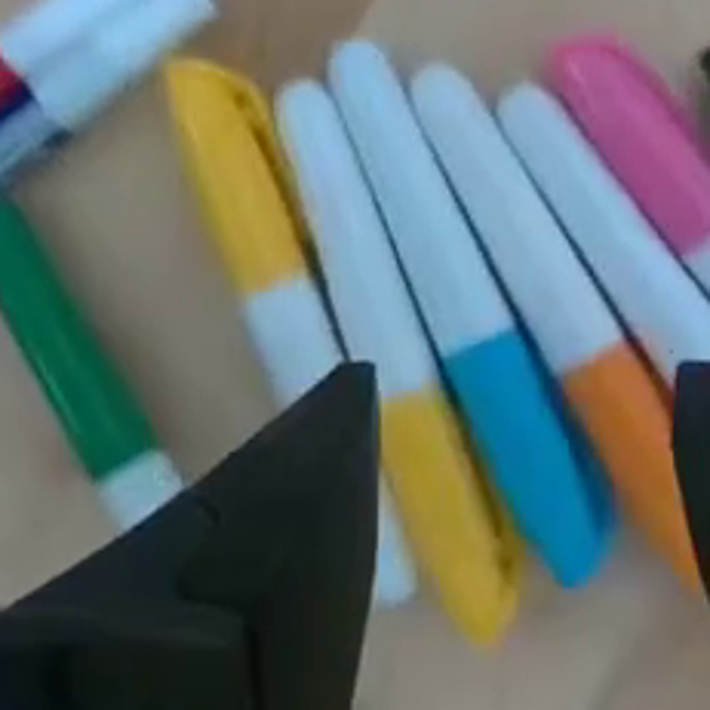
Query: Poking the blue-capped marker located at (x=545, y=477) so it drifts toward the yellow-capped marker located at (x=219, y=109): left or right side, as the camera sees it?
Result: right
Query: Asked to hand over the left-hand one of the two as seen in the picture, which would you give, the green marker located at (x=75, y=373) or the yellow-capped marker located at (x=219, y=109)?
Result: the green marker
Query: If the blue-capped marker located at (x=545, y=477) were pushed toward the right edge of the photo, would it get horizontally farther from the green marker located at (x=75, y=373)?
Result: yes
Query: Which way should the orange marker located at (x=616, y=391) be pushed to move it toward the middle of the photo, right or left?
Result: left
